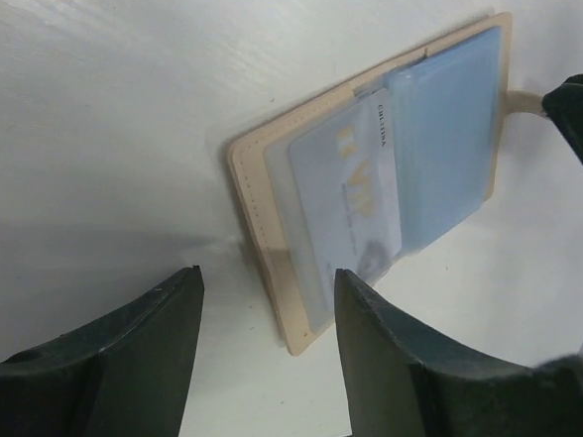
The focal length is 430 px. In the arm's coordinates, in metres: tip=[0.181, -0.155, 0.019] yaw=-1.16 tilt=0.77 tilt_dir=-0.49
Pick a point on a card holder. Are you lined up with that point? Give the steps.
Card holder: pixel (364, 171)
Where the gripper would land if lowered straight down: (242, 257)
Error right in the picture ≈ 0.059 m
Error up in the picture ≈ 0.022 m
Picture right, in the arm's axes = (cos(yaw), sin(yaw)) = (cos(-1.16), sin(-1.16)) = (0.399, -0.917)
Picture up, in the arm's axes = (-sin(yaw), cos(yaw)) = (0.917, 0.399)
Move = error right × picture right + error up × picture up = 0.059 × (0.399, -0.917) + 0.022 × (0.917, 0.399) = (0.044, -0.045) m
New position = tip + move = (0.181, -0.155) + (0.044, -0.045) = (0.225, -0.200) m
Distance to move = √(0.044² + (-0.045)²) = 0.063 m
Lined up (within 0.02 m)? 0.063 ≥ 0.02, so no
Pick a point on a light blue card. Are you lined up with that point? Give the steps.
Light blue card: pixel (341, 154)
Where the gripper would land if lowered straight down: (242, 257)
Error right in the picture ≈ 0.045 m
Error up in the picture ≈ 0.033 m
Picture right, in the arm's axes = (cos(yaw), sin(yaw)) = (cos(-1.16), sin(-1.16)) = (0.399, -0.917)
Picture up, in the arm's axes = (-sin(yaw), cos(yaw)) = (0.917, 0.399)
Move = error right × picture right + error up × picture up = 0.045 × (0.399, -0.917) + 0.033 × (0.917, 0.399) = (0.048, -0.028) m
New position = tip + move = (0.181, -0.155) + (0.048, -0.028) = (0.229, -0.183) m
Distance to move = √(0.048² + (-0.028)²) = 0.056 m
Lined up (within 0.02 m)? 0.056 ≥ 0.02, so no
